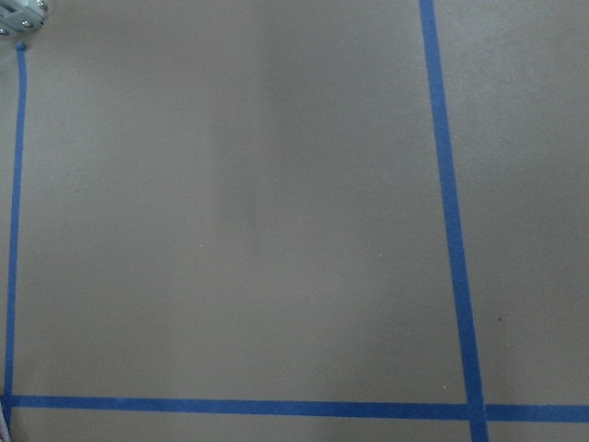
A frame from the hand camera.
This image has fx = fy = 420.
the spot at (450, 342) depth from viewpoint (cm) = 28
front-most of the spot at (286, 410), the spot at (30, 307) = spot at (286, 410)
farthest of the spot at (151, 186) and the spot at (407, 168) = spot at (151, 186)
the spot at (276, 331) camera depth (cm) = 32
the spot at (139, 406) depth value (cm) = 34
